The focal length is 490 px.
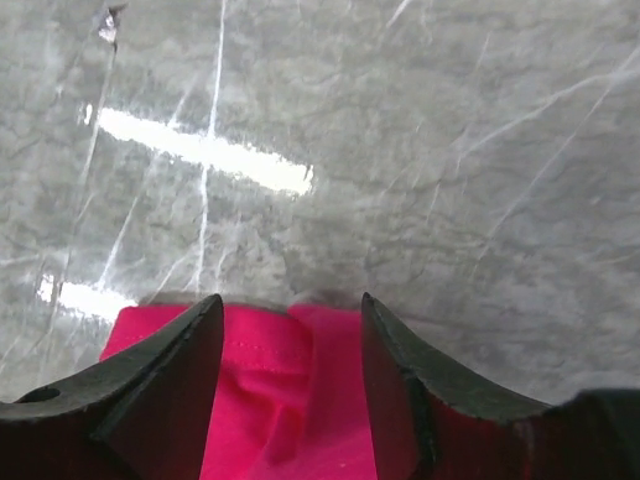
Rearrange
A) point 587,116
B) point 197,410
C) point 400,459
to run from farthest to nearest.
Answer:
1. point 587,116
2. point 197,410
3. point 400,459

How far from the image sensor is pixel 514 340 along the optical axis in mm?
179

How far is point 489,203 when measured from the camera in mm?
175

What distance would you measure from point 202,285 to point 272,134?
0.065 meters

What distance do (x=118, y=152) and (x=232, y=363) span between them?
94 millimetres

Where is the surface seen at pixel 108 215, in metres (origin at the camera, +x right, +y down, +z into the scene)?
(-0.086, -0.010, 0.194)

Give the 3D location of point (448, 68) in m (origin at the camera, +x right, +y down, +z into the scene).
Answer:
(0.045, -0.060, 0.172)

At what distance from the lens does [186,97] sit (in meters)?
0.185

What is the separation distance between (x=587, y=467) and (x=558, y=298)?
0.158m

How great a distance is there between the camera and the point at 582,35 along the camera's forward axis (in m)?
0.166

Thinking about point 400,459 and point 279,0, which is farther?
point 279,0

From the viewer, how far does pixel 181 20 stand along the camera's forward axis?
18.2cm

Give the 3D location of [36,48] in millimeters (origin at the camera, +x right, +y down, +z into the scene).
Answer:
(-113, -76, 190)

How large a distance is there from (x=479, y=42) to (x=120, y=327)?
0.173m

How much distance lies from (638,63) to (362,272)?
0.117 m

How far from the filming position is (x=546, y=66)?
168mm

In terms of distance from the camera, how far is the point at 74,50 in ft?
0.617

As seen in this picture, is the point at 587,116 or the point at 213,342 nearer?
the point at 213,342

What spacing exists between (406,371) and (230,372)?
0.372 feet

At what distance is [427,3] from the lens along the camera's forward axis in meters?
0.170

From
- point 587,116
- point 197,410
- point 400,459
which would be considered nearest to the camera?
point 400,459

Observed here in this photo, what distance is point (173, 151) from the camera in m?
0.188

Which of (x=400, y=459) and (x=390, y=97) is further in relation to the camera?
(x=390, y=97)
